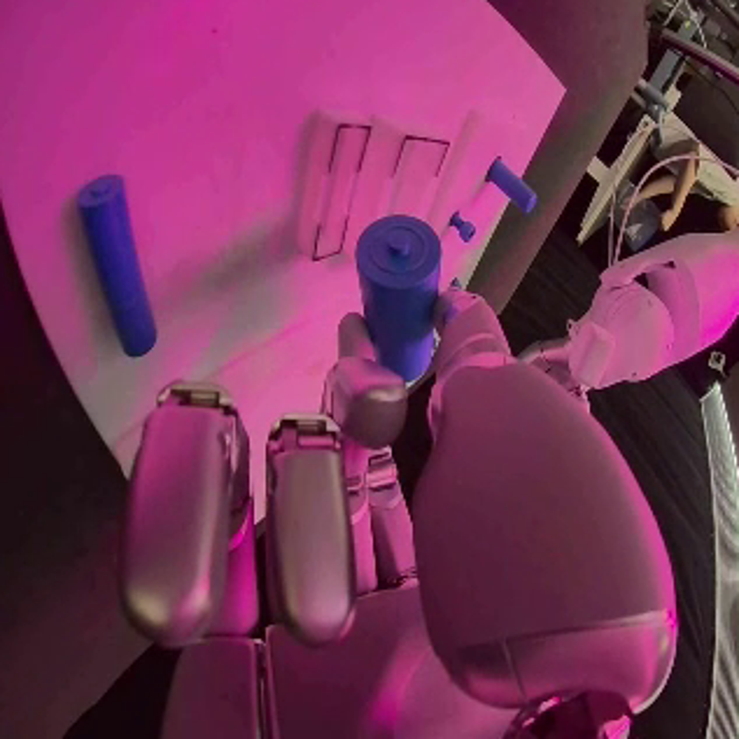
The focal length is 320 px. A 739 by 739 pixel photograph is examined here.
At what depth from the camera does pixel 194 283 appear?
121mm

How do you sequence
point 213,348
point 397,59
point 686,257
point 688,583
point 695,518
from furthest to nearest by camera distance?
point 695,518
point 688,583
point 686,257
point 213,348
point 397,59

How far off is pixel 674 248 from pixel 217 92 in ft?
1.412

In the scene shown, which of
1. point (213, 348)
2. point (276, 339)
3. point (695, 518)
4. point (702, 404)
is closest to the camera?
point (213, 348)

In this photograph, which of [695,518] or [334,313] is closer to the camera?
[334,313]

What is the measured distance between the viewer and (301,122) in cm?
11.1

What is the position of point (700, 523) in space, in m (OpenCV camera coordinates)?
(1.955, 0.717, 1.076)

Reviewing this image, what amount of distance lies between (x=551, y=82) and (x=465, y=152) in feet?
0.410

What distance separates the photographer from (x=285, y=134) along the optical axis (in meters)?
0.110

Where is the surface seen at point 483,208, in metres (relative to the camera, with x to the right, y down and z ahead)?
(0.103, -0.124, 0.269)

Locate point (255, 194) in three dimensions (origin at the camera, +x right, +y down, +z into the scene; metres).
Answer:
(-0.047, -0.056, 0.118)

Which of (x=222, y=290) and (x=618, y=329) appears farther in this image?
(x=618, y=329)

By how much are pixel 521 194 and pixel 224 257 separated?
210mm

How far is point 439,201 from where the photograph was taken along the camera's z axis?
21.2cm

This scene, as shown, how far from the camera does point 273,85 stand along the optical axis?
0.094m

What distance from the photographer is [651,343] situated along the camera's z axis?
0.797 ft

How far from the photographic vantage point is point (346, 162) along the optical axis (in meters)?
0.127

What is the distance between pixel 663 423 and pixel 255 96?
2.301 m

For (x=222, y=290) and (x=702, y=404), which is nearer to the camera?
(x=222, y=290)

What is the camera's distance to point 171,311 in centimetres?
11.9

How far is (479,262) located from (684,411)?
2540 millimetres

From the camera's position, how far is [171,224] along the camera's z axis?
99mm

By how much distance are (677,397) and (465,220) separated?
2646 millimetres
